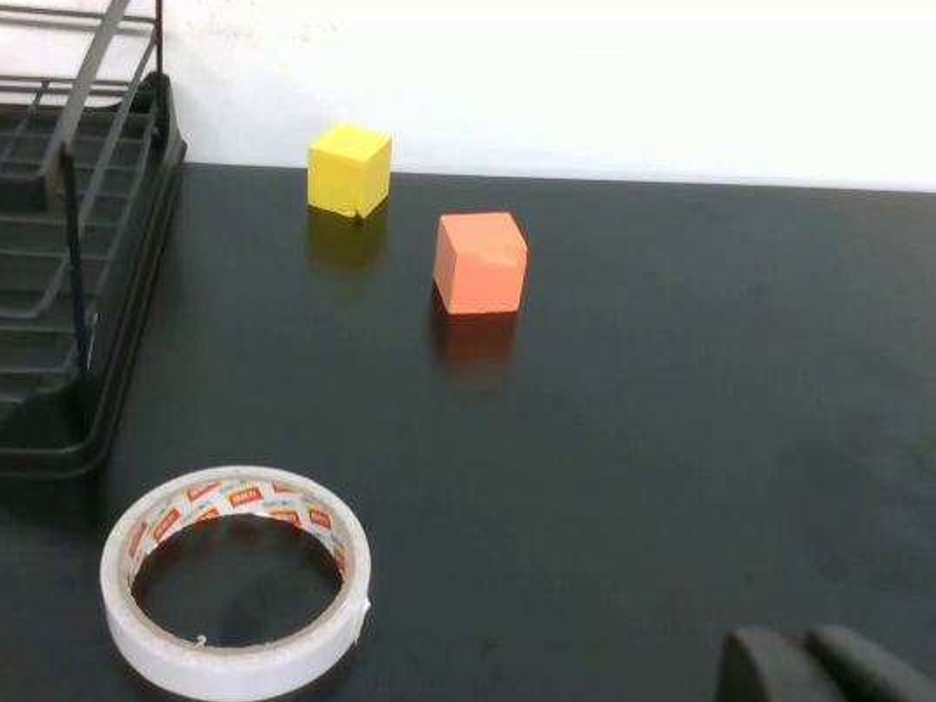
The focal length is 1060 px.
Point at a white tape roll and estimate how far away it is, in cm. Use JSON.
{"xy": [195, 669], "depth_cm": 35.2}
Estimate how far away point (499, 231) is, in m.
0.55
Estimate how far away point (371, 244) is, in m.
0.60
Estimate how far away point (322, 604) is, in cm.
39.7
